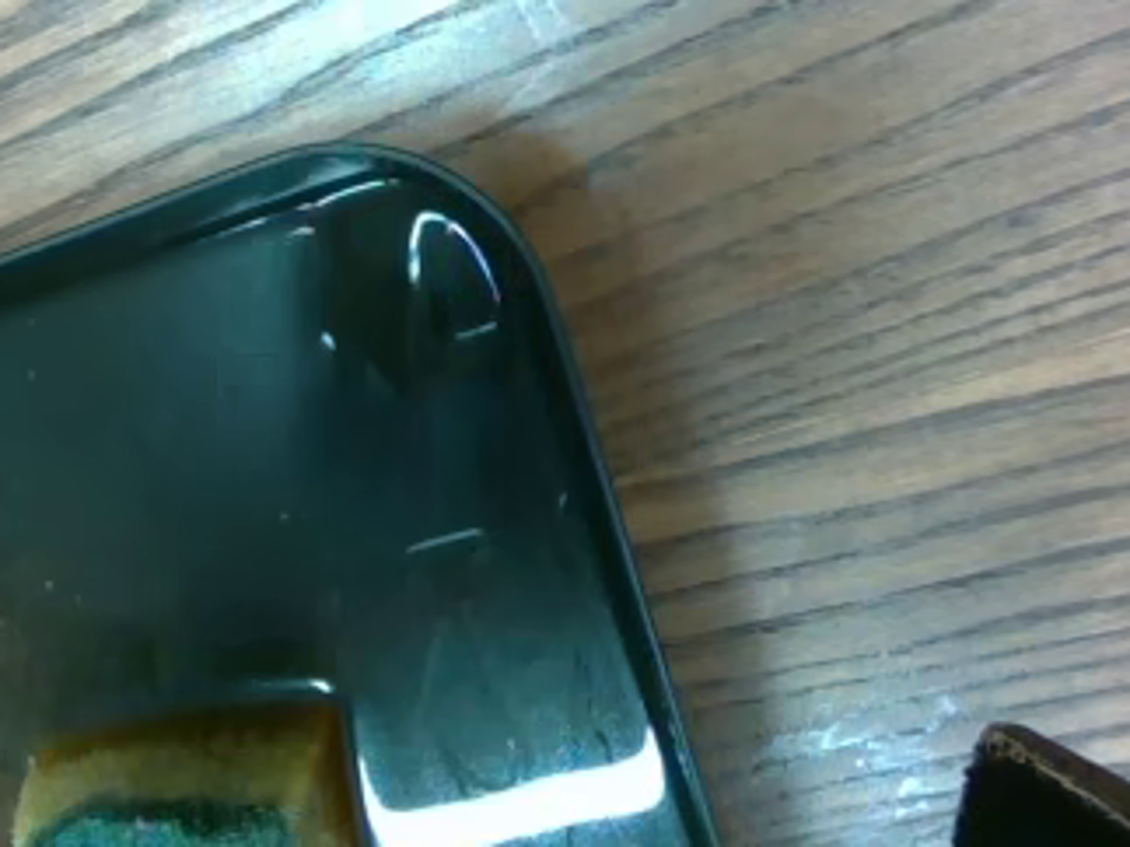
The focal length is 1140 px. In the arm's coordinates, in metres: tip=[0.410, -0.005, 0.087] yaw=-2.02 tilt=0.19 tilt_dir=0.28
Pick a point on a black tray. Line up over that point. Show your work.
Black tray: pixel (166, 470)
Spot straight below the gripper: (483, 432)
Gap right in the image ≈ -0.052 m
Gap up in the image ≈ -0.010 m
Image right, in the arm's axes = (cos(yaw), sin(yaw)) = (cos(-2.02), sin(-2.02)) = (-0.434, -0.901)
Image up, in the arm's axes = (-sin(yaw), cos(yaw)) = (0.901, -0.434)
Move = gap right × image right + gap up × image up = -0.052 × (-0.434, -0.901) + (-0.010) × (0.901, -0.434) = (0.014, 0.051) m
Goal = tip + move = (0.410, -0.005) + (0.014, 0.051) = (0.424, 0.046) m
Distance to move = √(0.014² + 0.051²) = 0.053 m
Already lined up (within 0.02 m)? 0.053 ≥ 0.02, so no
